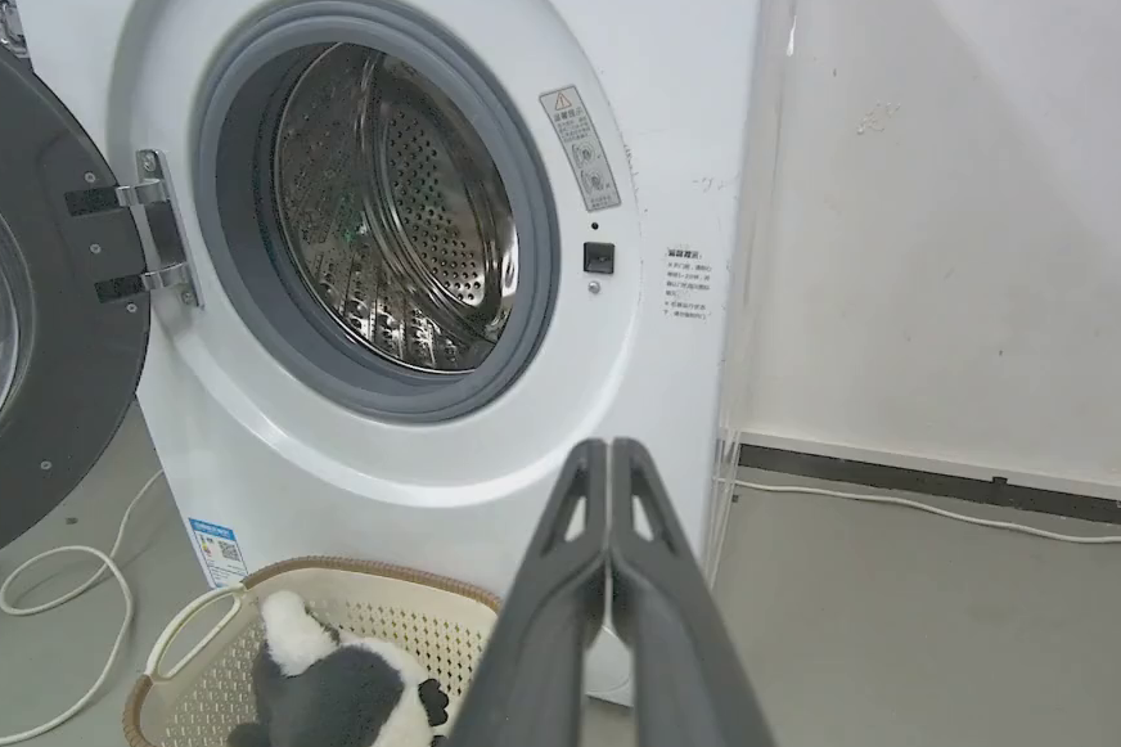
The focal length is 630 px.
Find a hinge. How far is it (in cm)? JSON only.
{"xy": [143, 197], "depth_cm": 53.5}
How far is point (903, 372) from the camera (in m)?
0.922
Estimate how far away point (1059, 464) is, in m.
0.914
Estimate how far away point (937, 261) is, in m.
0.844
